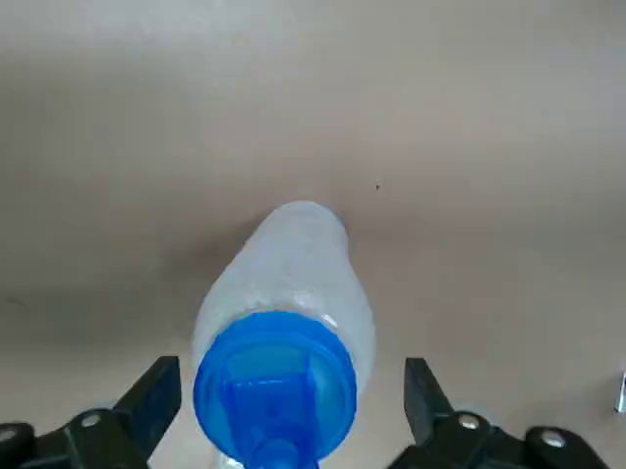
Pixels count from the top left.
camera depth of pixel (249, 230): 37.7 cm
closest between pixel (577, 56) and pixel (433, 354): pixel (577, 56)
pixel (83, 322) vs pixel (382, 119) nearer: pixel (382, 119)
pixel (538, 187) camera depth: 36.4 cm
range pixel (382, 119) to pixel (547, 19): 16.1 cm
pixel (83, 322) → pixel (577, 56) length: 54.6 cm
